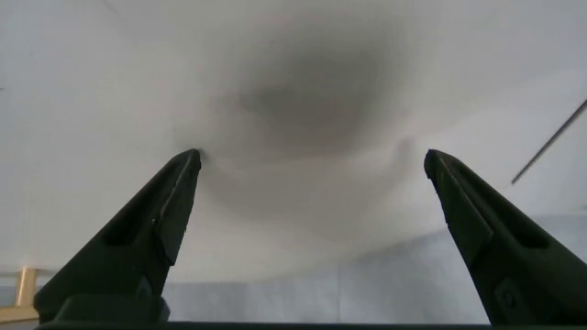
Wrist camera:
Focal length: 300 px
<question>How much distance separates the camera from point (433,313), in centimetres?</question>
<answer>Maybe 59.2 cm.</answer>
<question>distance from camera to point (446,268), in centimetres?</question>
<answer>Around 60.4 cm.</answer>
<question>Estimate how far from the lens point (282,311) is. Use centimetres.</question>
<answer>Around 70.9 cm.</answer>
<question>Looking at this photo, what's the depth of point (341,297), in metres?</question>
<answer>It's roughly 0.667 m from the lens.</answer>
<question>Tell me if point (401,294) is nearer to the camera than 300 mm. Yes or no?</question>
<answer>no</answer>
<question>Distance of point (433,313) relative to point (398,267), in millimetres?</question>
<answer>Around 105 mm.</answer>
